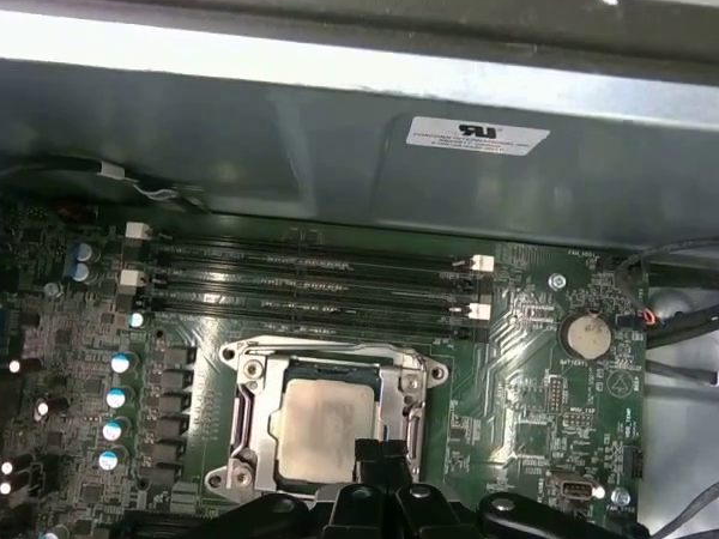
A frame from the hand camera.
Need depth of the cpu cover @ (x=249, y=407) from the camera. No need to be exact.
approximately 204 millimetres
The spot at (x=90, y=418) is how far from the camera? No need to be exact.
approximately 206 millimetres
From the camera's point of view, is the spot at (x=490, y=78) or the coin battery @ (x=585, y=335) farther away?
the coin battery @ (x=585, y=335)
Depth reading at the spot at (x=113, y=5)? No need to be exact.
approximately 69 millimetres
